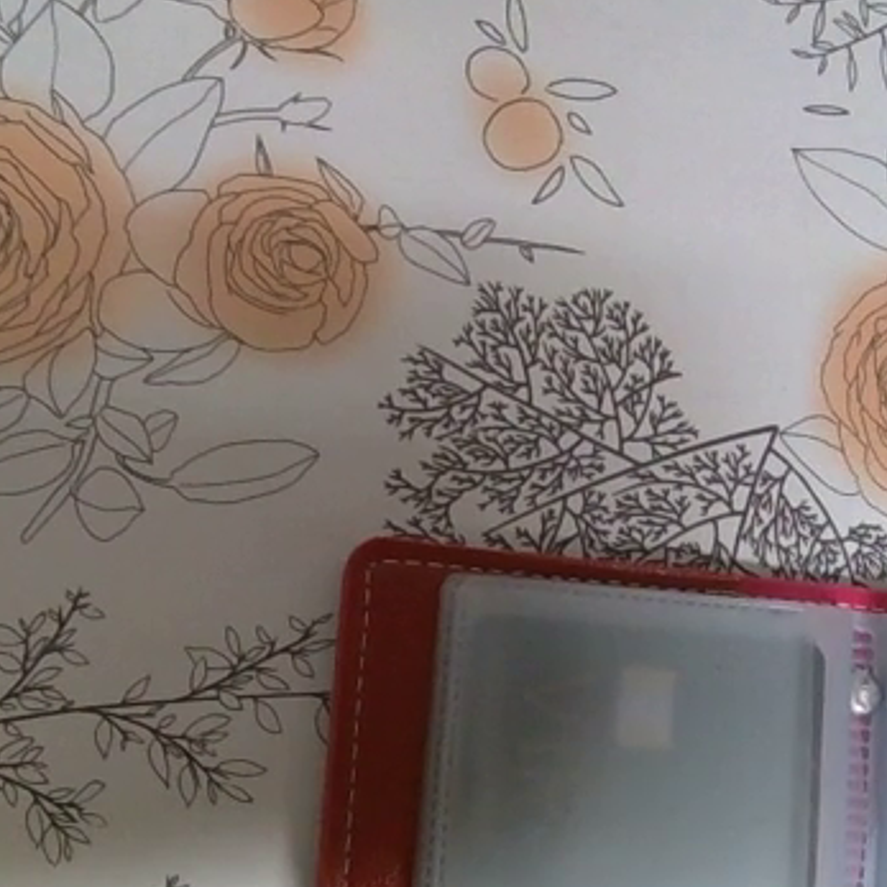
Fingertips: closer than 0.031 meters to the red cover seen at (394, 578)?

no

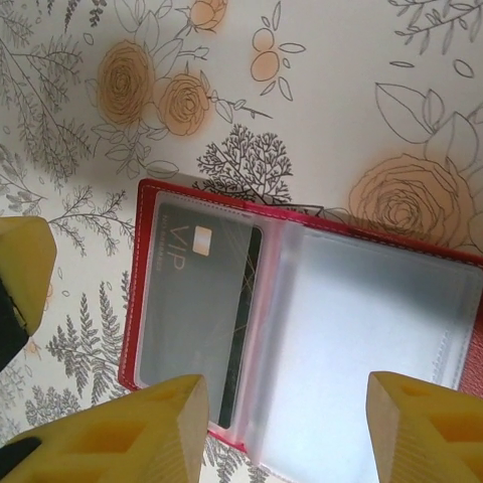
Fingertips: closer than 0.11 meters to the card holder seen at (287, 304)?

yes

